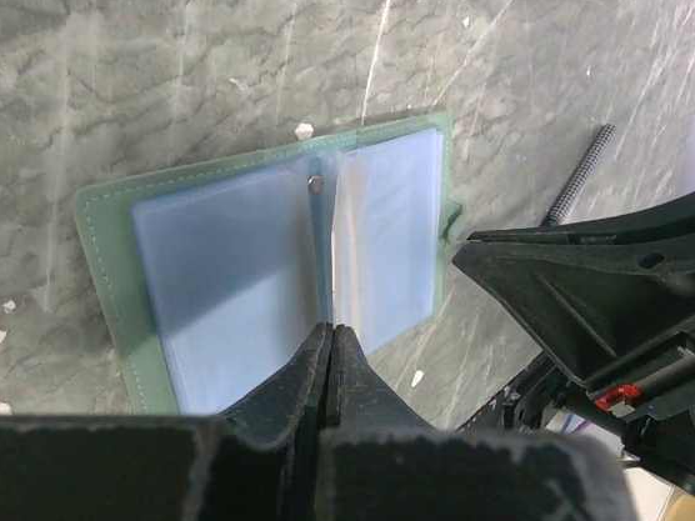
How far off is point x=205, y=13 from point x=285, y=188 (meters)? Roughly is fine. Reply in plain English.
From point x=285, y=188 to point x=205, y=13 it is 0.06 meters.

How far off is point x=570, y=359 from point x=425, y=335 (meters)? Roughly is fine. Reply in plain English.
From point x=425, y=335 to point x=570, y=359 it is 0.08 meters.

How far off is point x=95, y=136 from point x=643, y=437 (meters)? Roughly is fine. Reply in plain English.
From point x=643, y=437 to point x=95, y=136 it is 0.40 meters.

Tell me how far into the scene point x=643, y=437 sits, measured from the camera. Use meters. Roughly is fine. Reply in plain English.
Seen from the camera, point x=643, y=437 lies at a depth of 0.35 meters.

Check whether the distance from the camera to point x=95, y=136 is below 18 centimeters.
Yes

